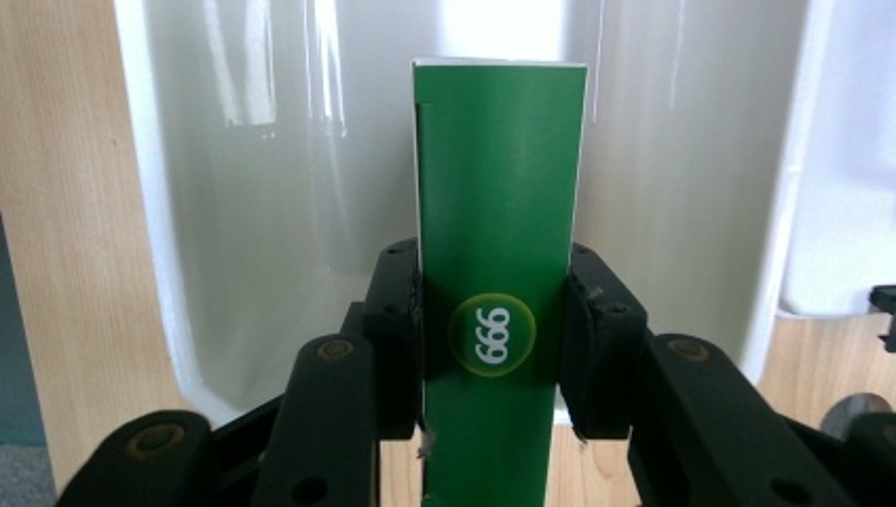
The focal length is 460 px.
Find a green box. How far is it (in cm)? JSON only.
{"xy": [499, 108], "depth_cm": 7.8}
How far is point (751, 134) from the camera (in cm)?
13.4
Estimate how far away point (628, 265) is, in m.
0.211
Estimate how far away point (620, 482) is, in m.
0.302
